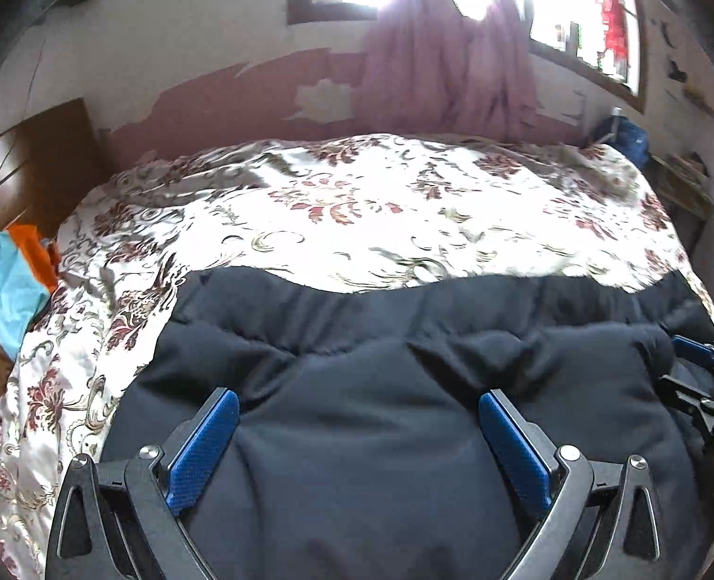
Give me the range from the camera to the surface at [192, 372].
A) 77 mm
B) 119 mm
B
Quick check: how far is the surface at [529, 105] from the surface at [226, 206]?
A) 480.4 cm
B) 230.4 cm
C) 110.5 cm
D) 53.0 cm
C
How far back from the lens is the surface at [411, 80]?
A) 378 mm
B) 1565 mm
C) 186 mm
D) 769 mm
D
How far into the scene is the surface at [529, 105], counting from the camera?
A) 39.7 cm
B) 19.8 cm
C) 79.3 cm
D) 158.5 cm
C
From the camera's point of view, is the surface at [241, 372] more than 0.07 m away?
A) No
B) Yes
B
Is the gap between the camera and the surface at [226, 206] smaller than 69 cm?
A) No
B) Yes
B
